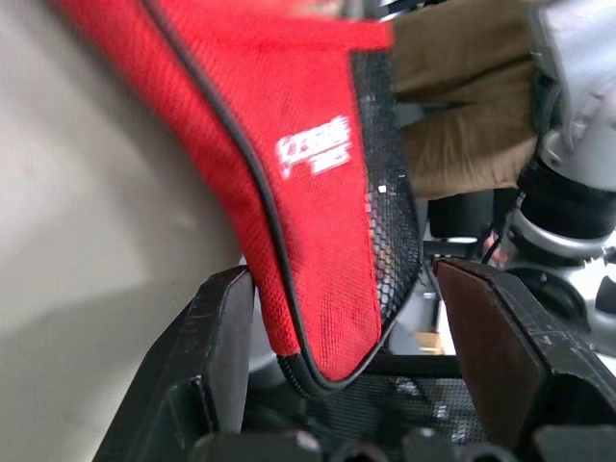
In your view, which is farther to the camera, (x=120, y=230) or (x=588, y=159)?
(x=588, y=159)

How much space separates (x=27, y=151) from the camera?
8.0cm

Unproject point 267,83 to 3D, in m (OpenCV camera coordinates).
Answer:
(-0.011, -0.039, 0.098)

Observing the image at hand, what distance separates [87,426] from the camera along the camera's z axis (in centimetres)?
9.0

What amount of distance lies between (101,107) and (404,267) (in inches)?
5.12

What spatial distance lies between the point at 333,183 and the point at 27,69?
0.282 feet

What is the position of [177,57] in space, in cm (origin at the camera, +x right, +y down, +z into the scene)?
(-2.8, -3.8, 8.0)

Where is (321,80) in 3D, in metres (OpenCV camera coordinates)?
(0.004, -0.048, 0.118)

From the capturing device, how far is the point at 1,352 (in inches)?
3.06

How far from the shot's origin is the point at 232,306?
82mm

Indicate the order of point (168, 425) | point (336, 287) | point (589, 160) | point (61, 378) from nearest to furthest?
point (168, 425), point (61, 378), point (336, 287), point (589, 160)

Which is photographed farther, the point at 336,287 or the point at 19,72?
the point at 336,287

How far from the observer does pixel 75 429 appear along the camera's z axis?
88 millimetres

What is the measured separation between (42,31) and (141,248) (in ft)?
0.17

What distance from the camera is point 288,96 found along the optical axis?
105 mm

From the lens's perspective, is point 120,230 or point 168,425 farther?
point 120,230

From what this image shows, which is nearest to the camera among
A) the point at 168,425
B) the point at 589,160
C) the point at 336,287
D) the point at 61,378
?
the point at 168,425

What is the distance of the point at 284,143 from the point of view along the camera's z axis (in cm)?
10.3

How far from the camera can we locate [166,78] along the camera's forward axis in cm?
8.2

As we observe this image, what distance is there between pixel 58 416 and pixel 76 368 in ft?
0.04

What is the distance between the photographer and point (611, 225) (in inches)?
8.59

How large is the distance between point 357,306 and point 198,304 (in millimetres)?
72

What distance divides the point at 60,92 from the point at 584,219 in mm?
261
